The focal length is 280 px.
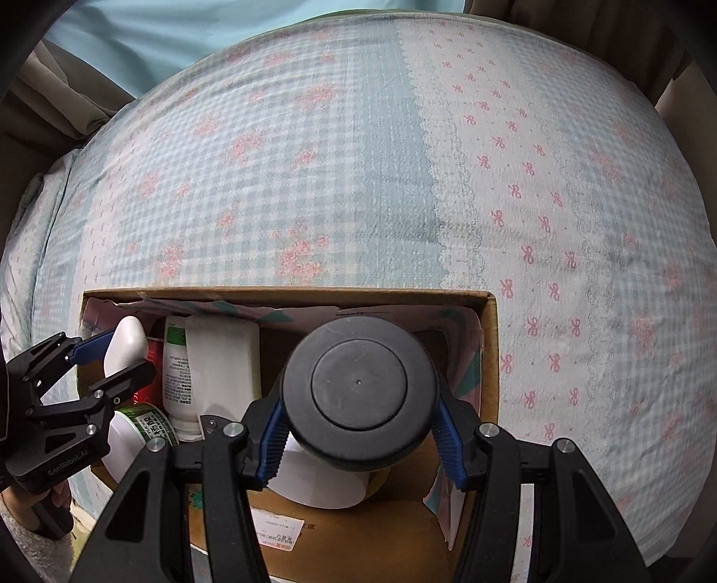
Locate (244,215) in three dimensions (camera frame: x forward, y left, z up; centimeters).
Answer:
(23.8, 10.9, 8.7)

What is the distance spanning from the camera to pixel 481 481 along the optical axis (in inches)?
2.41

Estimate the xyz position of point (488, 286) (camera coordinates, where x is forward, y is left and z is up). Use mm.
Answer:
(198, -102, 15)

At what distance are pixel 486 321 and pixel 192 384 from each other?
0.635ft

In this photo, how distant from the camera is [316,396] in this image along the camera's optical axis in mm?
88

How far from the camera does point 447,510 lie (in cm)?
12.1

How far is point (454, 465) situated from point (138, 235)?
1.308 ft

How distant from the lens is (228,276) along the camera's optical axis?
0.23 metres

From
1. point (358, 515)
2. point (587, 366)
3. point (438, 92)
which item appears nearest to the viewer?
point (358, 515)

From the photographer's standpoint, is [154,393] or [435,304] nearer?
[435,304]

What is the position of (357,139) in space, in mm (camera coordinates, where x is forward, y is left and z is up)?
(233, 0, 162)

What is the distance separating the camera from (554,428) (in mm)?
170

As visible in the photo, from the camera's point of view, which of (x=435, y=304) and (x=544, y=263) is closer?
(x=435, y=304)

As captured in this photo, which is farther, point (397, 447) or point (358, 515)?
point (358, 515)

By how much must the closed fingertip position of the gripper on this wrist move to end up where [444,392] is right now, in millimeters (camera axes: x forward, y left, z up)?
(-31, -32, 3)

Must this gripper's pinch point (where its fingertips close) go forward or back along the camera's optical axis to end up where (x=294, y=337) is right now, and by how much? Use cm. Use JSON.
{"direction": "forward", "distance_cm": 7.4}

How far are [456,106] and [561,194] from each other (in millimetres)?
145

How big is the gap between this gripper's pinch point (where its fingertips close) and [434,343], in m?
0.08

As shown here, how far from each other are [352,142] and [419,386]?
0.776 ft

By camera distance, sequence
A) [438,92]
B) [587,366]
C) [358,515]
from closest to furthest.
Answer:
[358,515] < [587,366] < [438,92]

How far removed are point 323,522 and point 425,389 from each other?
141 millimetres

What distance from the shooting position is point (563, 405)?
0.565 feet

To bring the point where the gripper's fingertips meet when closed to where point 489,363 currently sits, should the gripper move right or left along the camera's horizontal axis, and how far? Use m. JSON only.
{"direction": "right", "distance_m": 0.054}

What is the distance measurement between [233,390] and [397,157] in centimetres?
23.5

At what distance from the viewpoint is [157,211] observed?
265mm

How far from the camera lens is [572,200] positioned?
7.60 inches

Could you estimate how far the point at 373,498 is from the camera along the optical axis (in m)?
0.17
